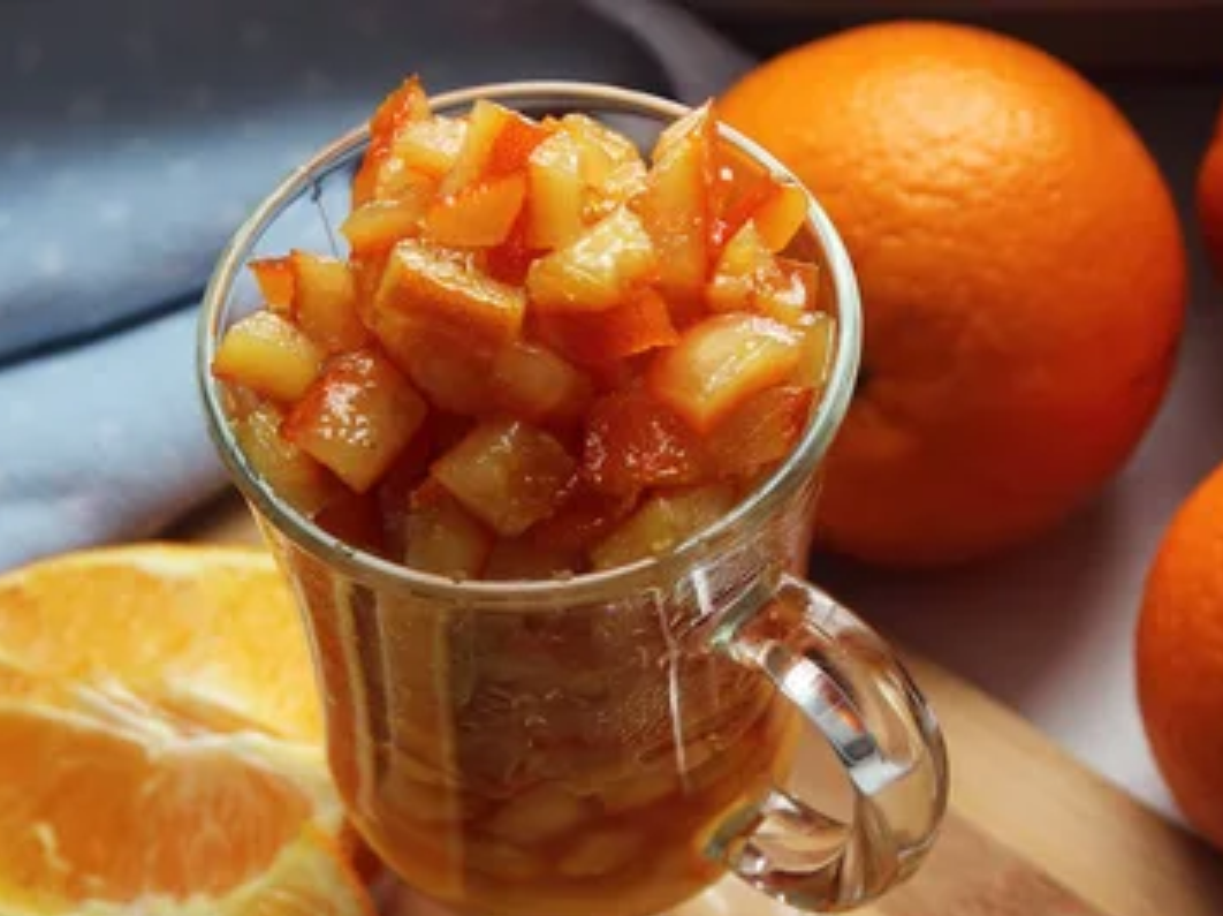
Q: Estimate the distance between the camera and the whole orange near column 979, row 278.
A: ~21.5 in
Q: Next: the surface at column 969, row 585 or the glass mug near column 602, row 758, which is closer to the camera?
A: the glass mug near column 602, row 758
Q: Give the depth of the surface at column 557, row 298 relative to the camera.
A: ~17.6 in
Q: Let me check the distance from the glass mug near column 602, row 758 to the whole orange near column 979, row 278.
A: ~4.2 in
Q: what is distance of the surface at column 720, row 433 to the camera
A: ~17.9 in
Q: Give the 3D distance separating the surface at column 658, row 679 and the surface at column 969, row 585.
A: ~5.1 in
